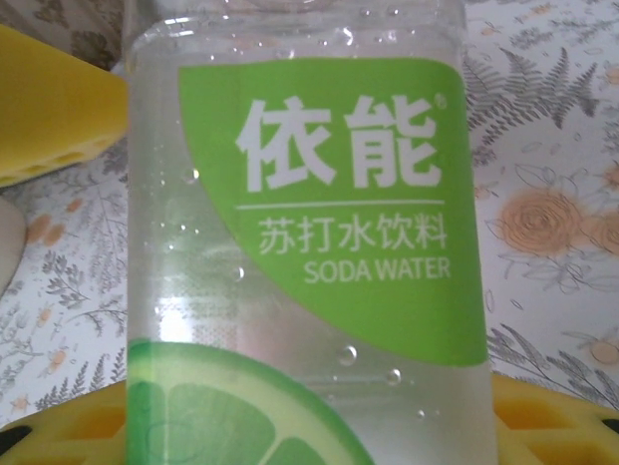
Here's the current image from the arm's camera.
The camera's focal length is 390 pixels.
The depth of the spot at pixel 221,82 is 0.053 m.
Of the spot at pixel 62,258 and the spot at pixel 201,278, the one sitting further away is the spot at pixel 62,258.
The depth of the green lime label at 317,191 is 0.050 m.
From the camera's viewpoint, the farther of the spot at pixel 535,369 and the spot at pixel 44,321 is the spot at pixel 44,321.
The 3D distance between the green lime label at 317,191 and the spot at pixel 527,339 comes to 0.198 m.
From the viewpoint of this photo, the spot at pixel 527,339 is 0.201 m away.
